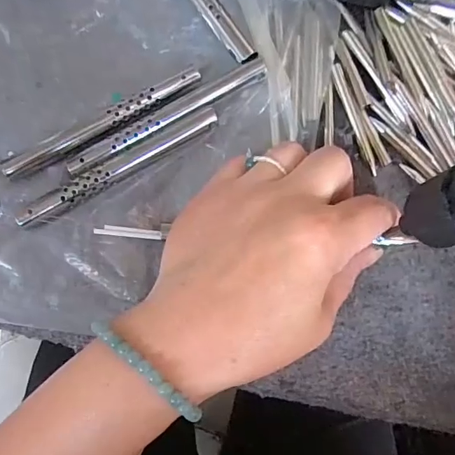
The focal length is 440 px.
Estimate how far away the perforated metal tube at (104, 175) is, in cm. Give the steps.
Edge pixels: (18, 226), (216, 112)
Real size ≈ 11.3 cm
Apparent size = √((216 - 18)² + (226 - 112)²) = 228 px
Distance = focal length · real size / apparent size = 440 · 11.3 / 228 = 21.8 cm
